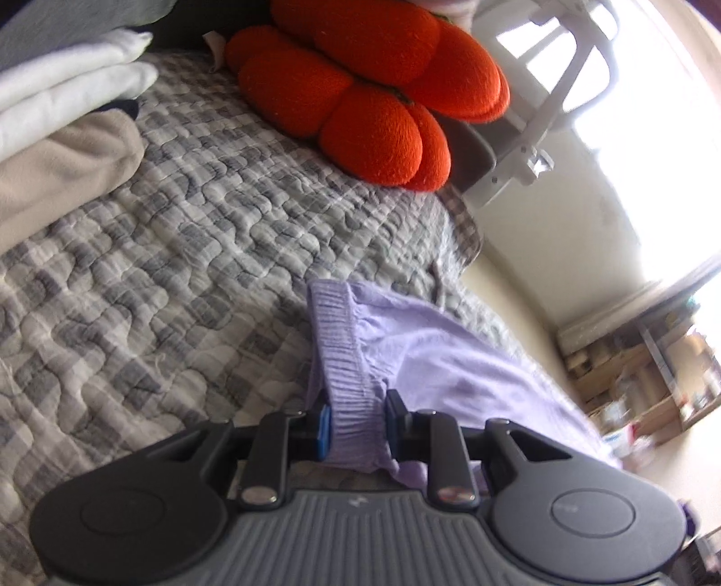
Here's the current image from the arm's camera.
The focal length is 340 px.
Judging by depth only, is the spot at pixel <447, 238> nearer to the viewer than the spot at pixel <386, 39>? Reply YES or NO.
NO
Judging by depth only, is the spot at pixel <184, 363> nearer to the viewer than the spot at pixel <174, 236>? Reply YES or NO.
YES
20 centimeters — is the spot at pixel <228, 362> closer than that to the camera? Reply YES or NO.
YES
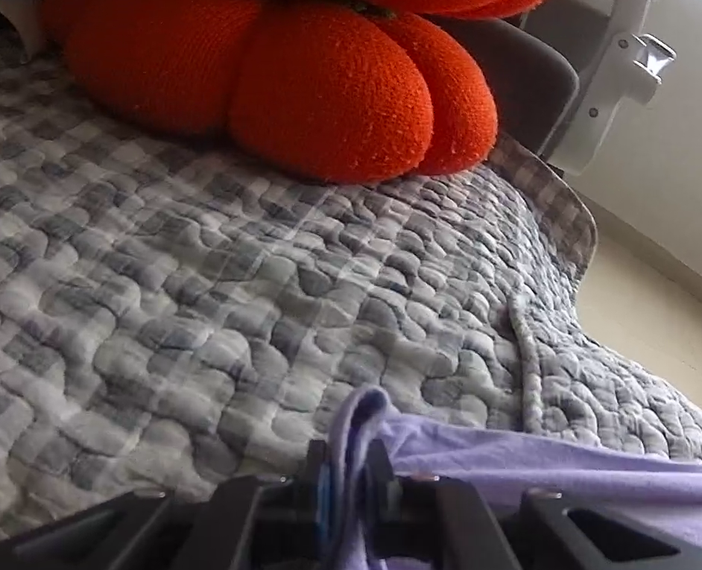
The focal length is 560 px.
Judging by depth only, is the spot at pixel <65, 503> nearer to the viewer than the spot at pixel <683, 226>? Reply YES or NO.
YES
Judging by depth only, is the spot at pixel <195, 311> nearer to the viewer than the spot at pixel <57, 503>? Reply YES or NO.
NO
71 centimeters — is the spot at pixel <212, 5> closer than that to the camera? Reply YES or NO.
YES
